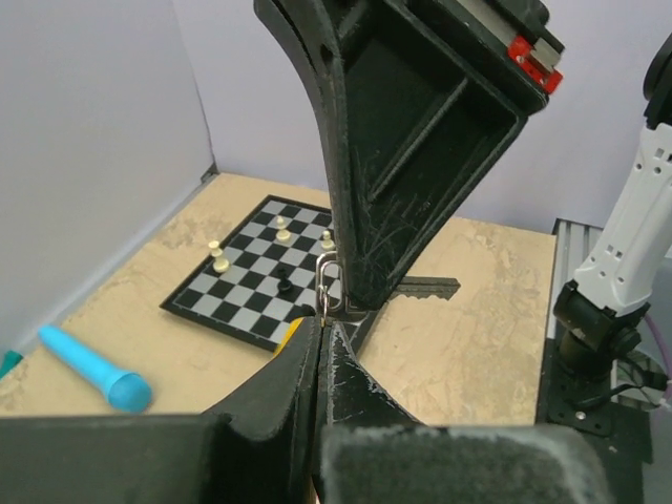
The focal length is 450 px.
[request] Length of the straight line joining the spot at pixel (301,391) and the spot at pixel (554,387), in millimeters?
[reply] approximately 561 mm
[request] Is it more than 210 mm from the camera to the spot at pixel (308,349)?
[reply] no
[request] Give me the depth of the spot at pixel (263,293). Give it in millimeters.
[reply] approximately 706 mm
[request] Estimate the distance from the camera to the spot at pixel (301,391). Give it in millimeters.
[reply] approximately 88 mm
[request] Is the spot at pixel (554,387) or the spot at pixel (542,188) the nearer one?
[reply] the spot at pixel (554,387)
